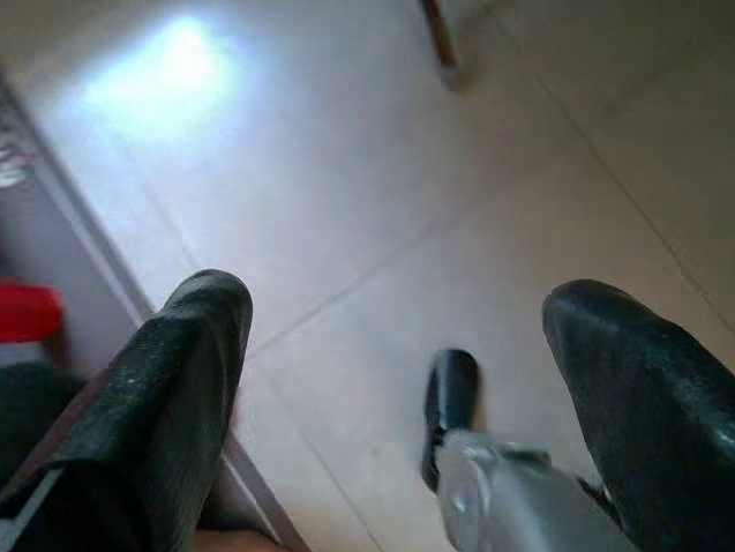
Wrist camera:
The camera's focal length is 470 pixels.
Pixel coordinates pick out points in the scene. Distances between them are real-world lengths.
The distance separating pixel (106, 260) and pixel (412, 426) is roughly 51cm.
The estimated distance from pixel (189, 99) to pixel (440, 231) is 43cm.
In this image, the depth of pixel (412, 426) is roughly 66cm.
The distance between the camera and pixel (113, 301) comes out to 70cm.
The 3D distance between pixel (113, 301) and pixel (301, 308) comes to 29cm.
